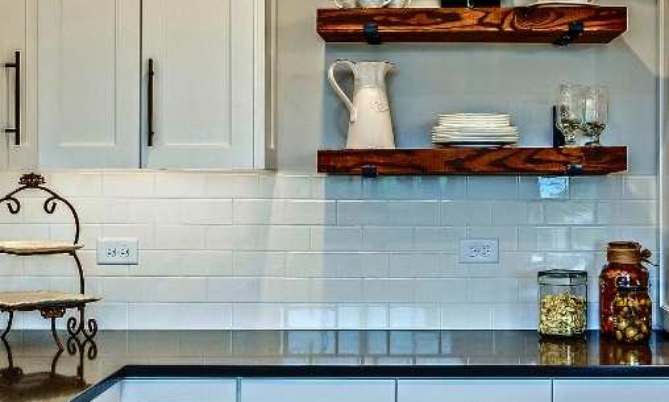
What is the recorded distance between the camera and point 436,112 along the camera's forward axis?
339cm

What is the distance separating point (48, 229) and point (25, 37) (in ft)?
2.34

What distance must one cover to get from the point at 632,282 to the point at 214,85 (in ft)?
4.43

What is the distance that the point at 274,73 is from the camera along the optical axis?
3.37 m

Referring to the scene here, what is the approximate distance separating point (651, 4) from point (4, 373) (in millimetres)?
2186

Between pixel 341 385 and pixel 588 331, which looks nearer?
pixel 341 385

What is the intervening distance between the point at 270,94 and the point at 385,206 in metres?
0.51

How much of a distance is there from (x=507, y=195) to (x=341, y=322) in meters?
0.66

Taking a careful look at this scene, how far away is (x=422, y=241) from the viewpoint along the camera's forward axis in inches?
134

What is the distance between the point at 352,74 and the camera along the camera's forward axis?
3.37 meters

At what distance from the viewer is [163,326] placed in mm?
3457

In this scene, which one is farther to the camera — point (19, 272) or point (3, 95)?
point (19, 272)

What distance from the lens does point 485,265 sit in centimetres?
338

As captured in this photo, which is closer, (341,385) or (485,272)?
(341,385)

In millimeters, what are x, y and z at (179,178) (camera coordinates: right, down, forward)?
(-489, -72, 3432)

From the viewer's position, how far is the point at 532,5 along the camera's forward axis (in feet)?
10.1

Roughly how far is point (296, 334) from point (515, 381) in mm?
822

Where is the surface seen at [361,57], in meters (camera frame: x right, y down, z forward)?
(0.09, -0.46, 3.40)

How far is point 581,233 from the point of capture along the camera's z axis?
3.36 meters

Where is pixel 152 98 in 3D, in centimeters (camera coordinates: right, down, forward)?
(-52, -29, 308)

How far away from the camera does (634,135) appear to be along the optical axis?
334cm
